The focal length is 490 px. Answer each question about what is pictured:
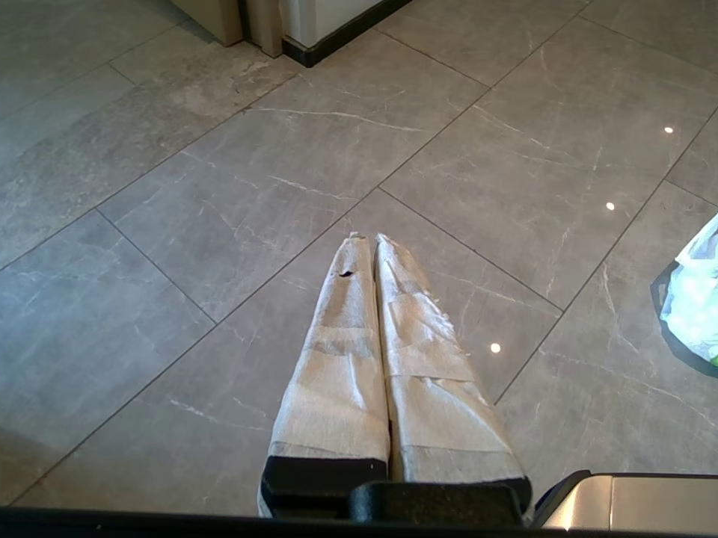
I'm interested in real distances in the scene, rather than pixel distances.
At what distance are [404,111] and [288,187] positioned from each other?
13.38 inches

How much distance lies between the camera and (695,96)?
1.18 m

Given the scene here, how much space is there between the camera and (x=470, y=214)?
3.125 ft

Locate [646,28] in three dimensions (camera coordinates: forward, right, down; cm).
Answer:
(132.2, 74.6, -62.7)

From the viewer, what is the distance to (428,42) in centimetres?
125.3

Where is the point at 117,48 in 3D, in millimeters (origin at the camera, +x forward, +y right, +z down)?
(1206, -621, -568)

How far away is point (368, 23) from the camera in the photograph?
126.5 cm

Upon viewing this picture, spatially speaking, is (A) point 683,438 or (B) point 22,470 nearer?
(B) point 22,470

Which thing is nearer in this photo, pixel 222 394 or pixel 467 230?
pixel 222 394

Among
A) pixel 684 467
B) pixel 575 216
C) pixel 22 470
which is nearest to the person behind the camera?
pixel 22 470

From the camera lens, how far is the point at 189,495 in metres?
0.65

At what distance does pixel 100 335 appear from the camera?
2.526 ft

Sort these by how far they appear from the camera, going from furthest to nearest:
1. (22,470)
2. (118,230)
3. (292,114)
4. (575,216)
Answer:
(292,114) → (575,216) → (118,230) → (22,470)

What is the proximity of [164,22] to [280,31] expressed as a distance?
1.201ft

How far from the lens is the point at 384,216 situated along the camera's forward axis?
3.086 ft

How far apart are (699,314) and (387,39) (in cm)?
93.2

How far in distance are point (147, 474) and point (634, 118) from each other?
119.8 centimetres

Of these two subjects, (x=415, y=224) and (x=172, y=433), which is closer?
(x=172, y=433)

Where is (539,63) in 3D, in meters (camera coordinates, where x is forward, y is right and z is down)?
(1.226, 0.440, -0.505)

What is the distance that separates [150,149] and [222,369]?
53.8 cm

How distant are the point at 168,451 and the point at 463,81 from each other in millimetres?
1007

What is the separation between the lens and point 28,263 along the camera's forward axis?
32.92 inches

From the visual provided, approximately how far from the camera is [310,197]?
3.135ft
